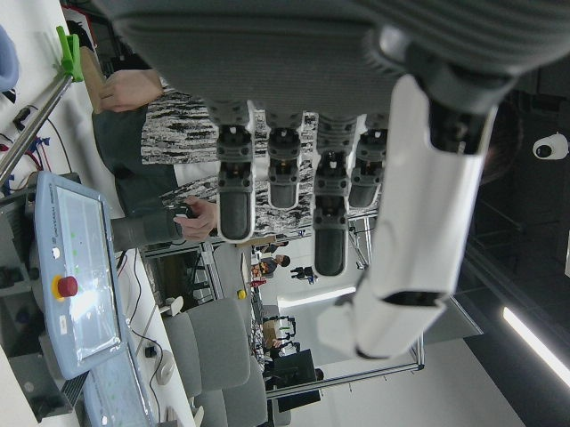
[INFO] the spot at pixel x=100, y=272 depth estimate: 73 centimeters.
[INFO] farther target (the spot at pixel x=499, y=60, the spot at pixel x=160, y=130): The spot at pixel x=160, y=130.
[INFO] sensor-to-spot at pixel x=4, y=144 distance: 69 centimeters.
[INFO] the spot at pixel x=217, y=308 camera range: 223 centimeters.
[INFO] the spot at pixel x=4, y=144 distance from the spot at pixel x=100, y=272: 27 centimeters.
